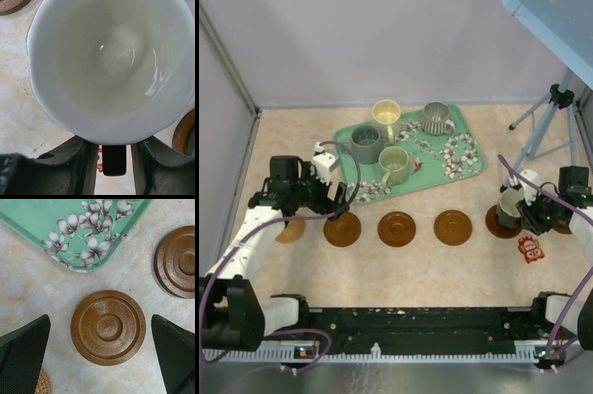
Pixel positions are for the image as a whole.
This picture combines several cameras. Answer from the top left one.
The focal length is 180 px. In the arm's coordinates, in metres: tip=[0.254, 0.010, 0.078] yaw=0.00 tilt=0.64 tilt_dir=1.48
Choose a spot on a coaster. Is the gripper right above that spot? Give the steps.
Coaster: pixel (194, 118)
Spot straight below the gripper: (114, 122)
Offset right in the image ≈ 0.101 m
Offset up in the image ≈ -0.018 m, ignoring height (the point only appears above the landing spot because of the viewpoint)
Image right, in the arm's axes = (cos(yaw), sin(yaw)) = (cos(0.00), sin(0.00)) = (1.000, 0.000)
Image up, in the arm's axes = (-sin(yaw), cos(yaw)) = (0.000, 1.000)
Move = offset right × image right + offset up × image up = 0.101 × (1.000, 0.000) + (-0.018) × (0.000, 1.000) = (0.101, -0.018) m
Goal = tip + move = (0.254, 0.010) + (0.101, -0.018) = (0.355, -0.008) m
Length of the move = √(0.101² + (-0.018)²) = 0.103 m
Lined up (within 0.02 m)? 0.103 ≥ 0.02, so no
